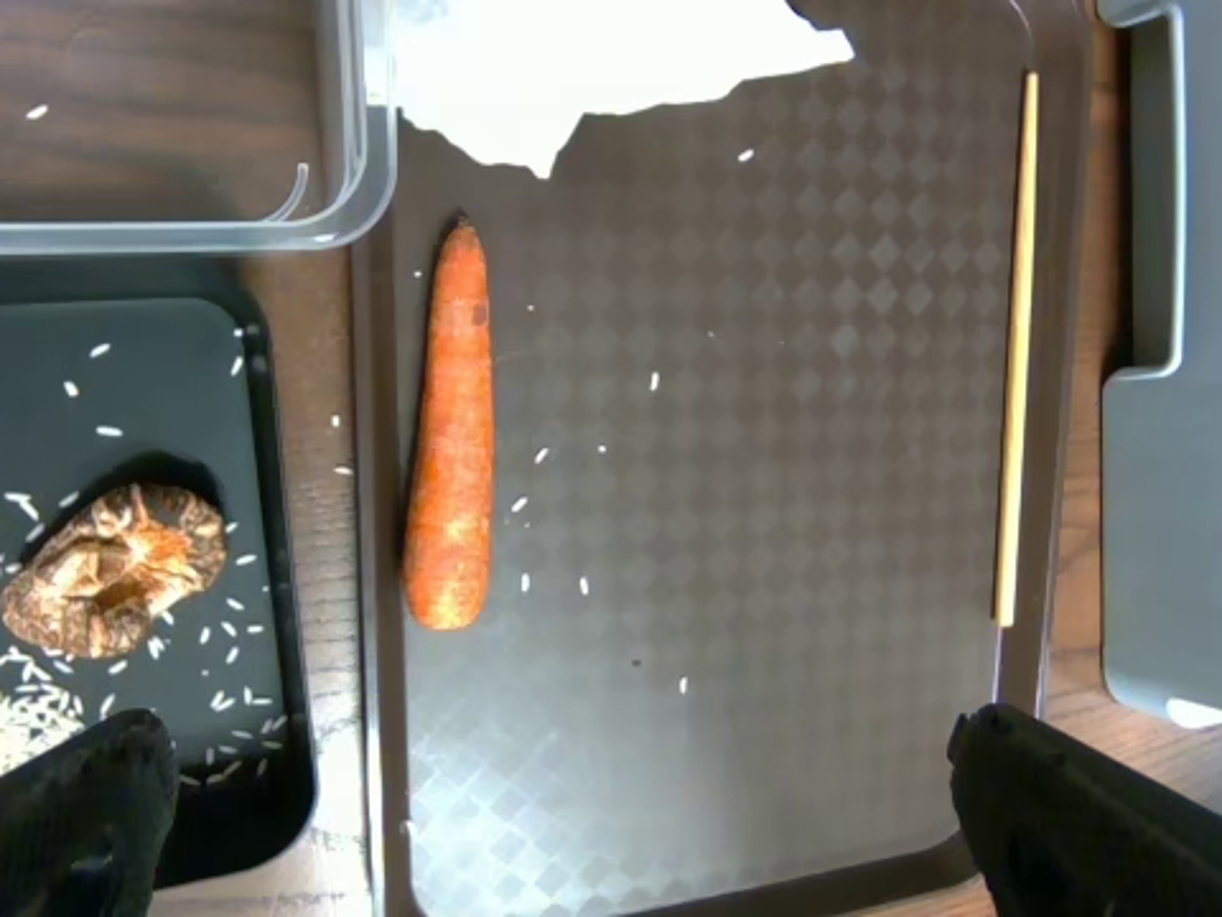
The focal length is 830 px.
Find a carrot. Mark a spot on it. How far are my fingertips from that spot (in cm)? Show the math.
Where the fingertips would meet: at (563, 753), depth ≈ 9.5 cm
Carrot: at (449, 510), depth ≈ 27.5 cm
Ahead = object depth - fingertip depth = 27.5 - 9.5 = 18.0 cm
Right of the fingertips ≈ -4.0 cm
Down from the fingertips ≈ -1.7 cm
Straight-line distance = √(ahead² + right² + down²) = √(18.0² + (-4.0)² + (-1.7)²) = 18.5 cm
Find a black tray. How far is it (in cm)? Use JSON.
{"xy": [36, 309], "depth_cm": 25.0}
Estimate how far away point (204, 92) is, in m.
0.258
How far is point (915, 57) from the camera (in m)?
0.332
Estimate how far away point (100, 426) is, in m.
0.259
